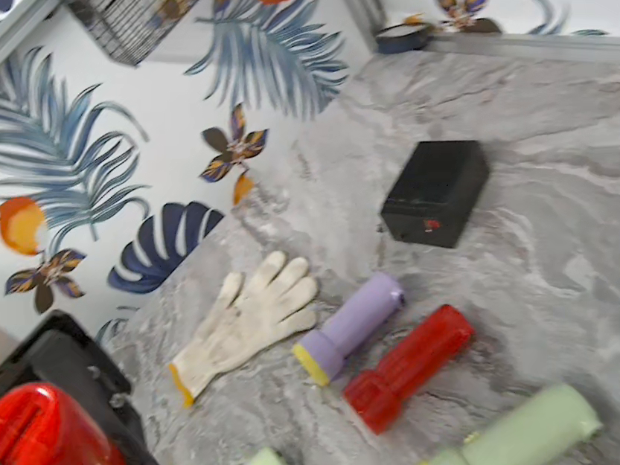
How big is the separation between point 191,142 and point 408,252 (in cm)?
40.5

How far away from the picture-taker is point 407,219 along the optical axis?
0.548m

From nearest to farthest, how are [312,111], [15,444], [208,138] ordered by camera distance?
[15,444]
[208,138]
[312,111]

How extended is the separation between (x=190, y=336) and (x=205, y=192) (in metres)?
0.263

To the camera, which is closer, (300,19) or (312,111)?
(300,19)

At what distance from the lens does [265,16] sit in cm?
80.0

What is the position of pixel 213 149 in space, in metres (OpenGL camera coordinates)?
(-0.166, 0.129, -0.823)

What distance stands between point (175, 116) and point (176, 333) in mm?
319

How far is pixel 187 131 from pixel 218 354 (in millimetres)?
355

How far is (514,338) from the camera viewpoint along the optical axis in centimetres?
45.9

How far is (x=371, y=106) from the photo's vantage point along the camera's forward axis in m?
0.780

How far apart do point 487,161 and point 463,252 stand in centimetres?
10.1

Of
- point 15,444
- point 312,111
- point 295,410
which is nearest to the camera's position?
point 15,444

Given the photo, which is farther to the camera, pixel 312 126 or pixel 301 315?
pixel 312 126

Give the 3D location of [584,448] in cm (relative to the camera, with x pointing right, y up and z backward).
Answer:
(18.4, -14.0, -38.8)

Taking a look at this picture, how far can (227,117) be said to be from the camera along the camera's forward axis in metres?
0.818

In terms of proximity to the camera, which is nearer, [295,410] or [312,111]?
[295,410]

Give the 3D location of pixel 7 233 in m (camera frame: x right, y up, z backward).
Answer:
(-0.453, -0.002, -0.679)

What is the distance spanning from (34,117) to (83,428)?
627 millimetres

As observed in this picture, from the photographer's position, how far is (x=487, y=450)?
0.379m

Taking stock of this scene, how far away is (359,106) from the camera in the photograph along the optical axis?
31.43 inches

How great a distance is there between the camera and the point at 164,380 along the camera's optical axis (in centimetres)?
63.8

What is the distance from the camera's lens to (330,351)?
495 mm
